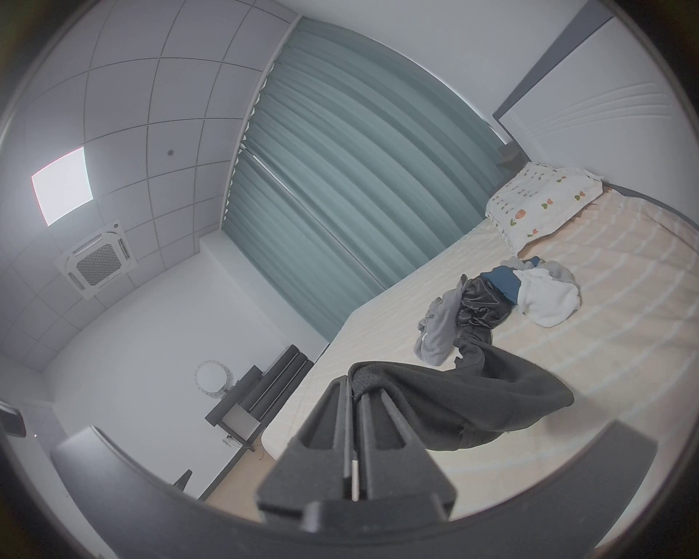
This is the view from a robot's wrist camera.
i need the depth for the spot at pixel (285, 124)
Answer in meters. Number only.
1.54
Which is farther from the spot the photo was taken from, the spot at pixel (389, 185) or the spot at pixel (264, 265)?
spot at pixel (264, 265)
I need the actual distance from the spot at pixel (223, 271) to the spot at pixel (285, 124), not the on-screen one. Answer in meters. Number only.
2.36
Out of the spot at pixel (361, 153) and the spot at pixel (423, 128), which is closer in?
spot at pixel (423, 128)
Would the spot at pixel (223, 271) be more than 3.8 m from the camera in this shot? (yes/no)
No.
